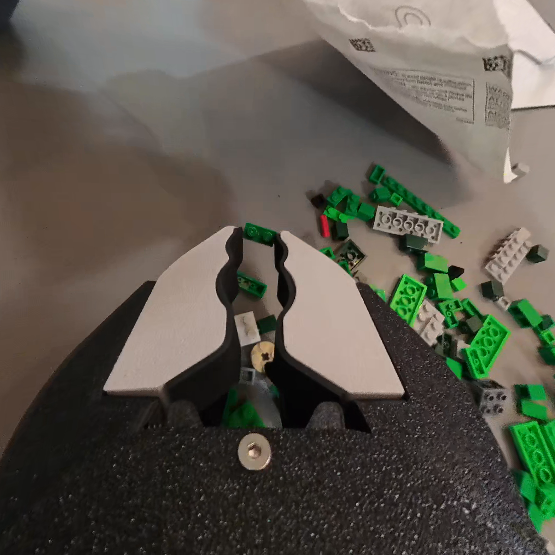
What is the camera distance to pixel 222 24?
8.85 inches

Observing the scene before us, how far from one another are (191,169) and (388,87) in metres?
0.126

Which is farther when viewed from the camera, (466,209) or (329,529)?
(466,209)

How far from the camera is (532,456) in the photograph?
17.2 centimetres

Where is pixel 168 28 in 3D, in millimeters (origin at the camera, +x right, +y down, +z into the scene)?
(-90, -205, 211)

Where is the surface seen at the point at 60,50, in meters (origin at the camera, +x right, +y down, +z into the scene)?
(-0.158, -0.166, 0.182)

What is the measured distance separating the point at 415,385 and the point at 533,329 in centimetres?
19.1

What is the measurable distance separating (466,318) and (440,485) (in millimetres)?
172

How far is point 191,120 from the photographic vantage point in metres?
0.191

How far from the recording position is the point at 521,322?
202 millimetres

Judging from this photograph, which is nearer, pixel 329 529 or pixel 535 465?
pixel 329 529

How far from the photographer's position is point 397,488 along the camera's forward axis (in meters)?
0.050

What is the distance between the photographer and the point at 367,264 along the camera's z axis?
19.0 centimetres

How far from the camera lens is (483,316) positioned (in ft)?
0.638

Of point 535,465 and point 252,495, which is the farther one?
point 535,465

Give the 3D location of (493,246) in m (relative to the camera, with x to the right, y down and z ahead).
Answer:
(0.155, -0.025, 0.218)

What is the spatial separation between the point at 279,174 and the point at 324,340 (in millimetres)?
148

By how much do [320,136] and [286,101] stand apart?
4.0 cm

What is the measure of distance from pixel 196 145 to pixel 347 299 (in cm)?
15.7

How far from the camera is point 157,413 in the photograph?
6.2cm

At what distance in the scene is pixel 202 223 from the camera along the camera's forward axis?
0.172 metres
